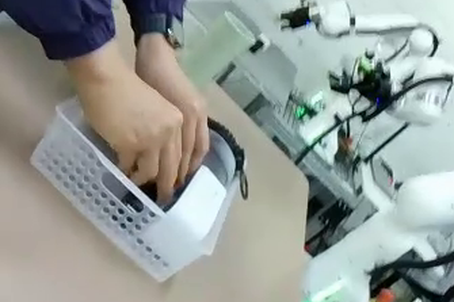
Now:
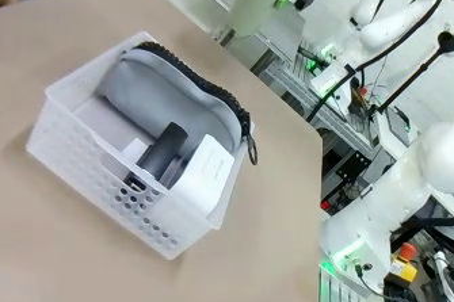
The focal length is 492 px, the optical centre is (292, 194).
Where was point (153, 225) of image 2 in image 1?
[146, 246]
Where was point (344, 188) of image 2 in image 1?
[324, 236]
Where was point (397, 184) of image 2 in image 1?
[380, 232]
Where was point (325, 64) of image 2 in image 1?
[314, 112]
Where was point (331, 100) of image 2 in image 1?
[318, 148]
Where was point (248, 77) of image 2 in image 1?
[242, 117]
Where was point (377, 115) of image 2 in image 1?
[362, 166]
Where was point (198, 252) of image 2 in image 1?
[187, 277]
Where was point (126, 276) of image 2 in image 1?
[119, 292]
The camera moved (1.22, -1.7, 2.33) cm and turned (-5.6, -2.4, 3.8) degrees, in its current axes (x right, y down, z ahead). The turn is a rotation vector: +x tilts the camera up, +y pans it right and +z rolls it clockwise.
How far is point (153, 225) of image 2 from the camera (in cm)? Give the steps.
Same point in image 1: (146, 246)
Lens distortion: too large to triangulate
Depth ≈ 47.8 cm
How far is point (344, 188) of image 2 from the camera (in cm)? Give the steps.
Same point in image 1: (324, 236)
Lens distortion: small
Without the rotation = (324, 236) rotated by (5.6, 2.4, -3.8) degrees = (346, 185)
Parallax in y = 185 - 188 = -3 px, too small to triangulate
Depth ≈ 231.4 cm
